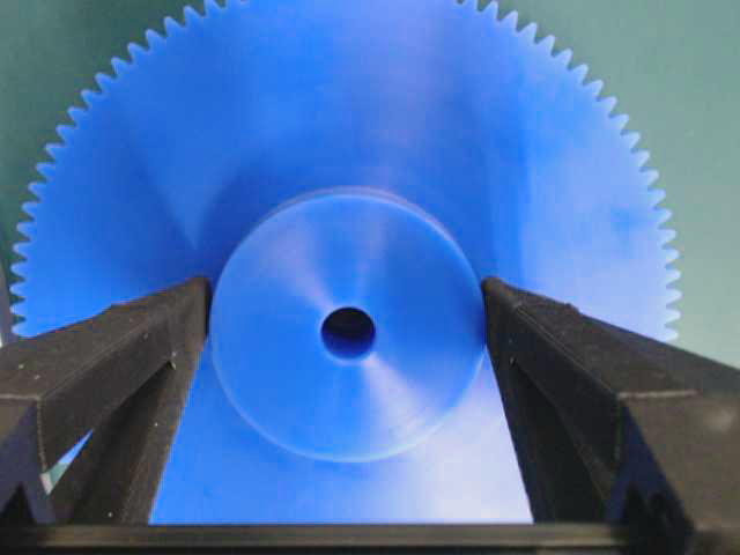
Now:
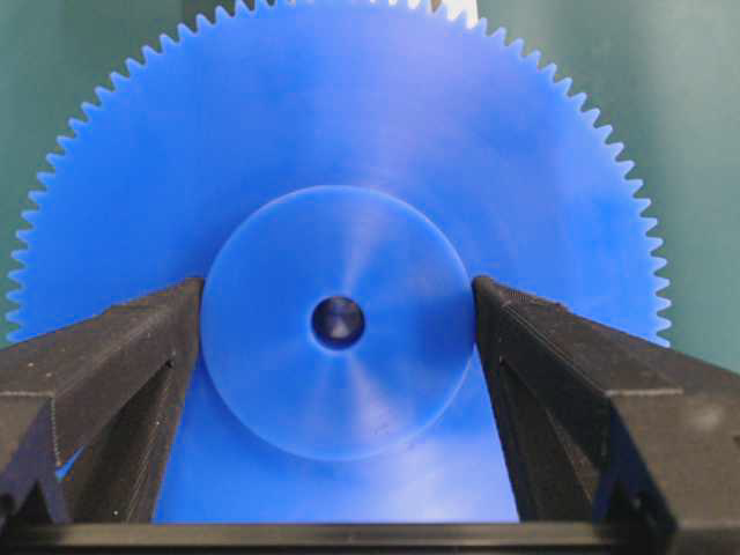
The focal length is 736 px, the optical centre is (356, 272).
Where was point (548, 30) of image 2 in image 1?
out of view
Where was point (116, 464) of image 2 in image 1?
on the gripper
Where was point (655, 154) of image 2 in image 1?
out of view
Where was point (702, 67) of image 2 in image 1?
out of view
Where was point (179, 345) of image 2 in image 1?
on the gripper
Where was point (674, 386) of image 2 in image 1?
on the gripper
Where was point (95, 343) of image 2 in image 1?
on the gripper
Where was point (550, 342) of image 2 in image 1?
on the gripper
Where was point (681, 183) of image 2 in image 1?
out of view
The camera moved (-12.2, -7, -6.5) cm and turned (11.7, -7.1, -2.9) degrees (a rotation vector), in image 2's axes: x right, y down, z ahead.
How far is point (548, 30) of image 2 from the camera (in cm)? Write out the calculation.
Same point in image 1: out of view, so can't triangulate
Estimated depth ≈ 23.7 cm
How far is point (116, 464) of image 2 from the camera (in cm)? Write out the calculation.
Same point in image 1: it moves with the camera, so can't triangulate
Estimated depth ≈ 13.1 cm
